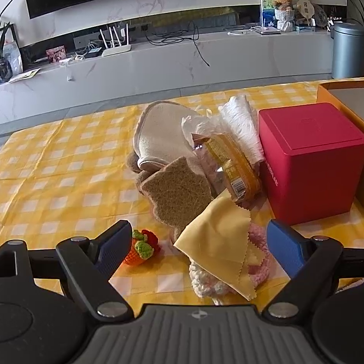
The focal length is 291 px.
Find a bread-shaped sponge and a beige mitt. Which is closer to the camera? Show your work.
Bread-shaped sponge: pixel (178, 192), depth ≈ 33.4 cm
Beige mitt: pixel (159, 132), depth ≈ 42.3 cm
Depths: 33.4 < 42.3
Closer to the camera: bread-shaped sponge
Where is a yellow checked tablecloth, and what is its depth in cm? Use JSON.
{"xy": [50, 164], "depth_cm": 56.3}
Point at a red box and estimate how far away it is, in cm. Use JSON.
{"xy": [311, 160], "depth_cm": 31.6}
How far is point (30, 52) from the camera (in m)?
1.883
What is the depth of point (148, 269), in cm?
33.9
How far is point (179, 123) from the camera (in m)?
0.447
